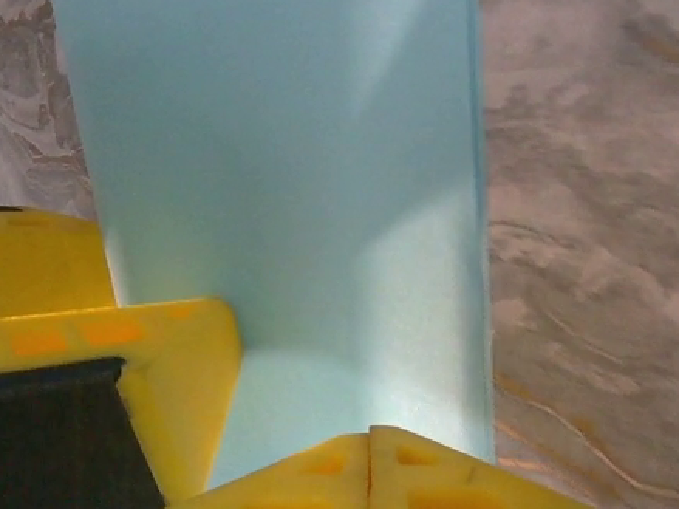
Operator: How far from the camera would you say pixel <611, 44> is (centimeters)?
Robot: 7.1 centimeters
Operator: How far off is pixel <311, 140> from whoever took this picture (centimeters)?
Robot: 10.7 centimeters
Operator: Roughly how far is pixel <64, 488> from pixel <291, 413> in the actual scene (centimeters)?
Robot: 5.2 centimeters
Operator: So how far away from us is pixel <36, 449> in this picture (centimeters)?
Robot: 8.8 centimeters
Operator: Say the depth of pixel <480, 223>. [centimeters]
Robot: 9.1 centimeters
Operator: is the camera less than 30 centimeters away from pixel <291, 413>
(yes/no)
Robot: yes
